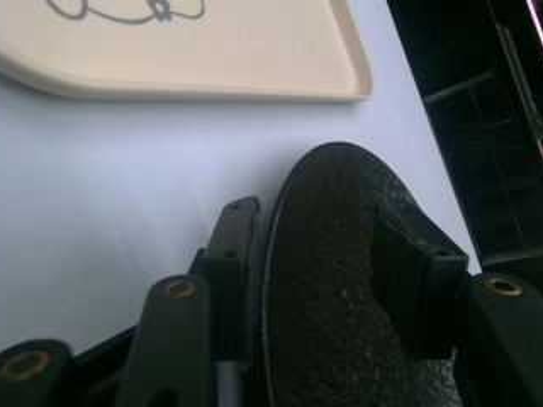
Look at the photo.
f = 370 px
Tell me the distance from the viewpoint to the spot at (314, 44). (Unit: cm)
24.1 cm.

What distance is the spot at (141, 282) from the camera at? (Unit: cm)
11.6 cm.

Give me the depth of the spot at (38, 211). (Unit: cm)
9.8 cm.

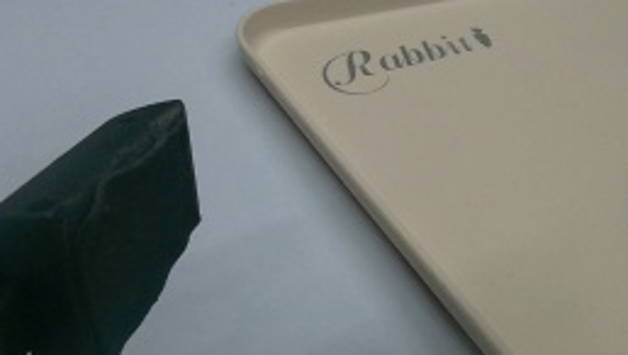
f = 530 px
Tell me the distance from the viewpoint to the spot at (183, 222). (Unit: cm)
9.2 cm.

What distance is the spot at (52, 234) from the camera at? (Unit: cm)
6.7 cm.

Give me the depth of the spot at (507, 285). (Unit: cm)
16.1 cm.

